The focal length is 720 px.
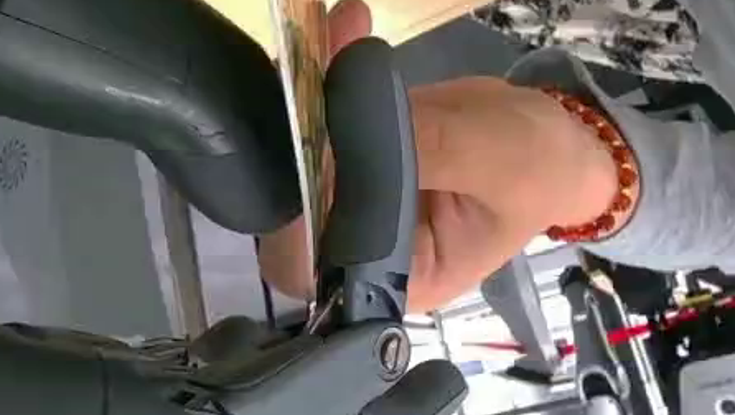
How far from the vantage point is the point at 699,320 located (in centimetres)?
176.8

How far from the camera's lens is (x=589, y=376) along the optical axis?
1829 mm

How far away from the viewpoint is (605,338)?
1.863m

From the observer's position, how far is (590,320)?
1893 mm
